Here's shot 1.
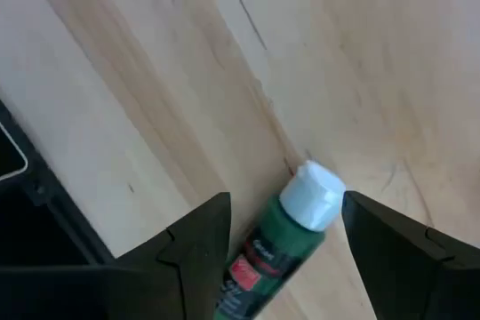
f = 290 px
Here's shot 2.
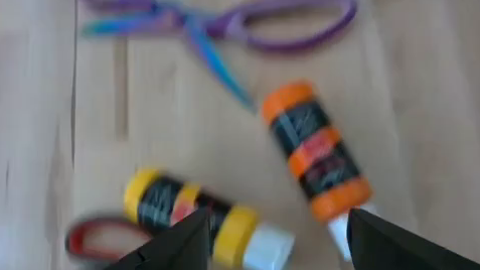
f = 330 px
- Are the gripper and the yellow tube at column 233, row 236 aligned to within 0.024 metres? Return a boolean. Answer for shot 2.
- False
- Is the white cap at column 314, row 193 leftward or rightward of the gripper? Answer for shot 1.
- Right.
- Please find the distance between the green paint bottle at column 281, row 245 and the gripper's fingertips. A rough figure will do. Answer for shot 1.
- Around 0.04 metres.
